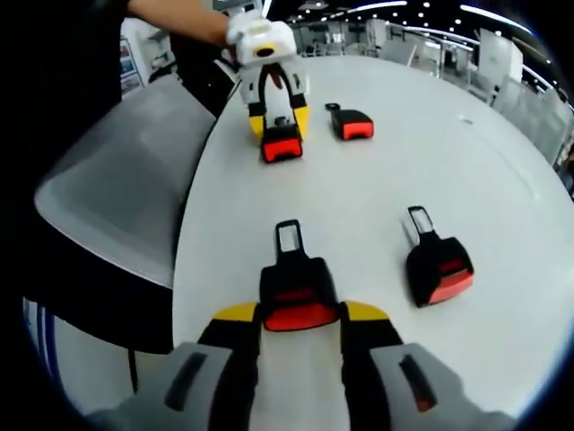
Input: What's the distance to the surface at (408, 339) from the camera position? Tell me briefly.
Output: Roughly 9.8 cm from the viewpoint.
Input: If you measured from the camera, would the surface at (194, 166) or the surface at (421, 101) be closer? Answer in a sentence.
Output: The surface at (194, 166) is the nearer one.
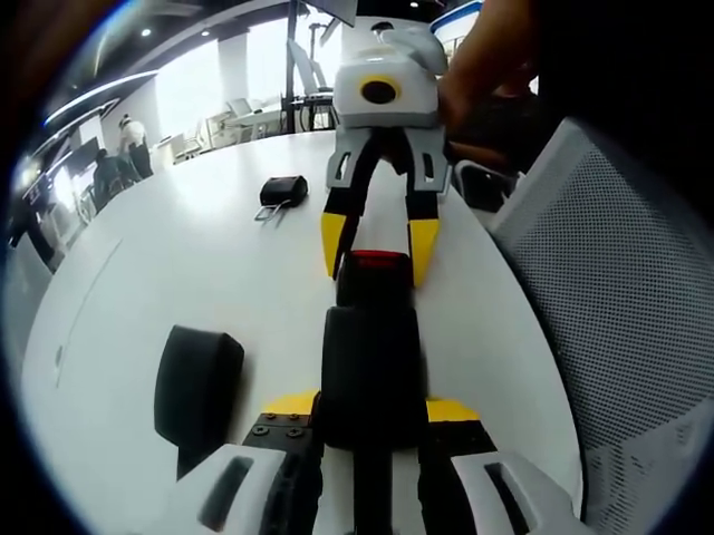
Input: What's the distance to the surface at (252, 434) from the camera position? Tell me briefly.
Output: Roughly 6.3 cm from the viewpoint.
Input: If you measured from the camera, would the surface at (375, 184) or the surface at (295, 385) be closer? Answer in a sentence.
Output: The surface at (295, 385) is the nearer one.
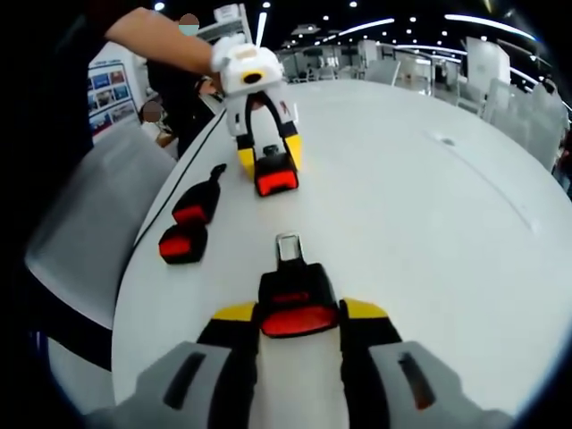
Input: What's the distance to the surface at (248, 99) from the camera position? Tell me briefly.
Output: Roughly 22.1 cm from the viewpoint.
Input: If you measured from the camera, would the surface at (262, 358) or the surface at (431, 184) be closer? Answer in a sentence.
Output: The surface at (262, 358) is the nearer one.
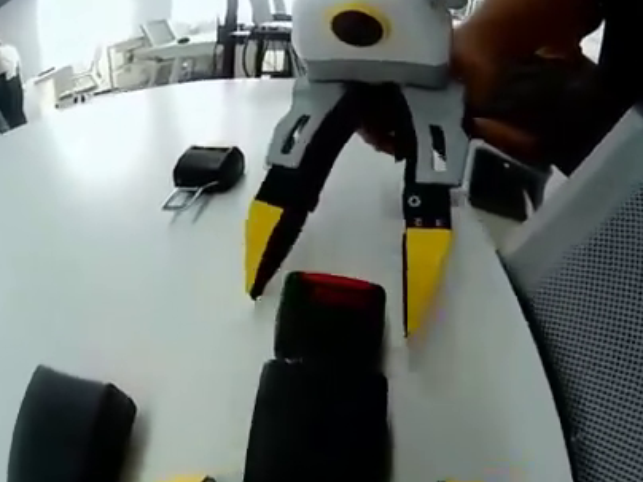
Input: What's the distance to the surface at (349, 301) from the camera position? Tell me briefly.
Output: Roughly 14.4 cm from the viewpoint.
Input: If you measured from the camera, would the surface at (191, 169) or the surface at (443, 112) be closer? Answer in a sentence.
Output: The surface at (443, 112) is the nearer one.
